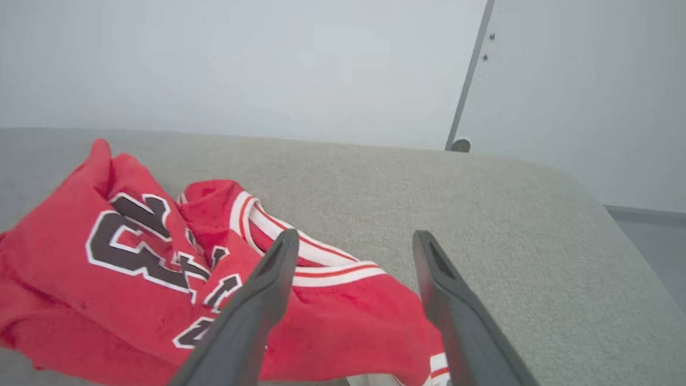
Q1. What depth would a depth sensor at the camera report for point (552, 251) (inches)? Return JSON.
A1. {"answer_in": 11.5}

Q2. how far away is the garment located at (123, 269) from the camera in this shot
Use inches. Return JSON.
A2. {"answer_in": 7.5}

Q3. dist point (87, 383) to the garment located at (123, 269) (inches)? Return JSON.
A3. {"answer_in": 3.4}

Q4. 42 in: is point (351, 19) farther than that from the camera? Return JSON.
A4. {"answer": false}

Q5. What's the camera depth reading for point (87, 383) (inches)? Return JSON.
A5. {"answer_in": 7.7}

Q6. Depth estimate for point (412, 20), please. Use inches. Return JSON.
A6. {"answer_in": 19.0}

